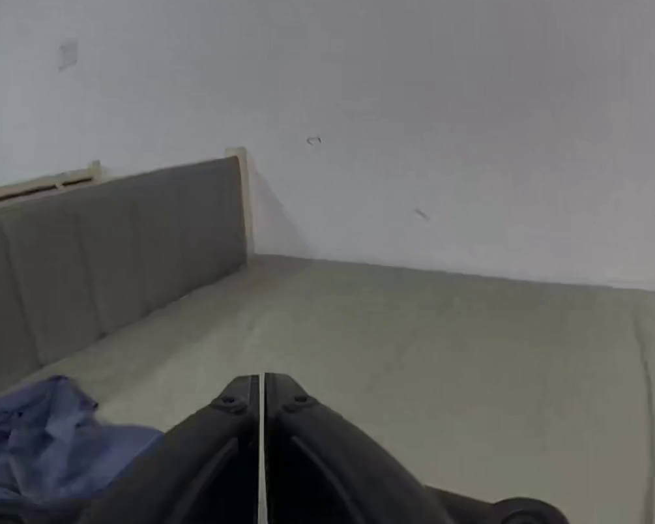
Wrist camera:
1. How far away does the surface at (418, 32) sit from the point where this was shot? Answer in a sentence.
The surface at (418, 32) sits about 35.1 inches away.
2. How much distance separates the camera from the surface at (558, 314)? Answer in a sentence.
Its depth is about 31.5 inches.
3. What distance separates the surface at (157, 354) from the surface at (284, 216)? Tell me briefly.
About 27.1 inches apart.
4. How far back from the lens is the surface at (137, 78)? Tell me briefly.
Somewhere near 50.7 inches.
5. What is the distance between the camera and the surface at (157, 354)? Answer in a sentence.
That's 27.6 inches.
